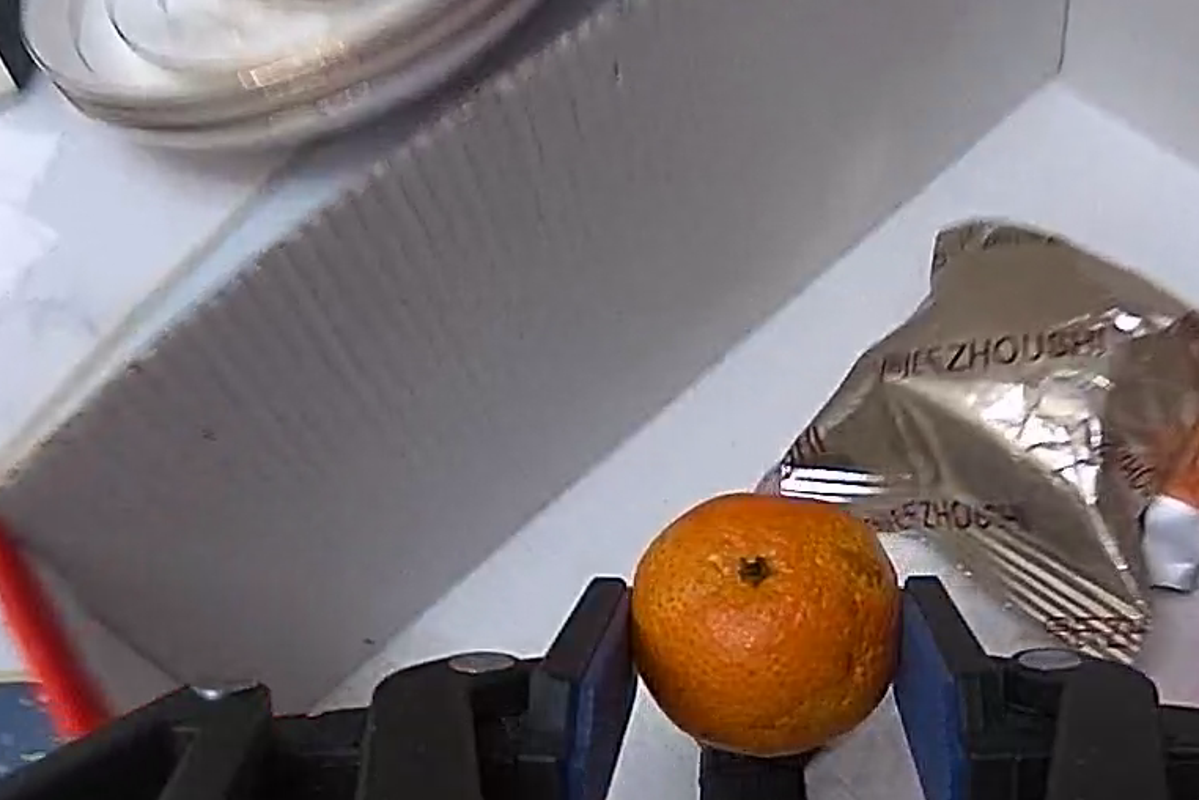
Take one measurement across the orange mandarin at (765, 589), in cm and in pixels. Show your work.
Real size ≈ 3.3 cm
Edges: (760, 756), (769, 494)
Size in pixels = sqrt((769 - 760)^2 + (756 - 494)^2) = 262 px
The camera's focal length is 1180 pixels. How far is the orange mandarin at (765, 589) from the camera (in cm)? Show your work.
Distance from the camera = focal length * real size / size in pixels = 1180 * 3.3 / 262 = 14.9 cm
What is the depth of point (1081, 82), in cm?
32.4
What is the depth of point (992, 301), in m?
0.24
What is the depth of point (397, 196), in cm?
18.4
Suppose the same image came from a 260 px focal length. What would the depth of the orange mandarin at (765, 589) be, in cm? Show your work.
Distance from the camera = focal length * real size / size in pixels = 260 * 3.3 / 262 = 3.3 cm
